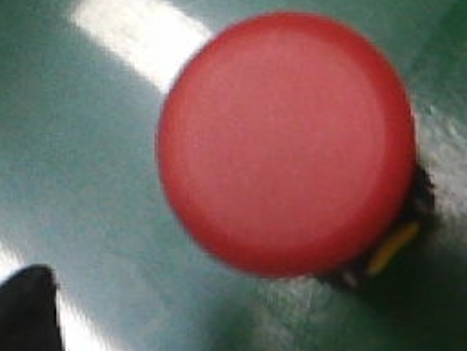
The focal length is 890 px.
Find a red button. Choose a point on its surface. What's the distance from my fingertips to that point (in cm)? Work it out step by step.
Where the fingertips would meet: pixel (358, 326), depth ≈ 11.7 cm
Red button: pixel (284, 131), depth ≈ 11.5 cm
Ahead = object depth − fingertip depth = 11.5 − 11.7 = -0.2 cm
Right of the fingertips ≈ -1.0 cm
Down from the fingertips ≈ -2.6 cm
Distance = √(ahead² + right² + down²) = √((-0.2)² + (-1.0)² + (-2.6)²) = 2.8 cm
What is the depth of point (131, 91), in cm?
19.8
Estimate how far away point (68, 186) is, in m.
0.196
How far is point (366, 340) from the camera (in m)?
0.185
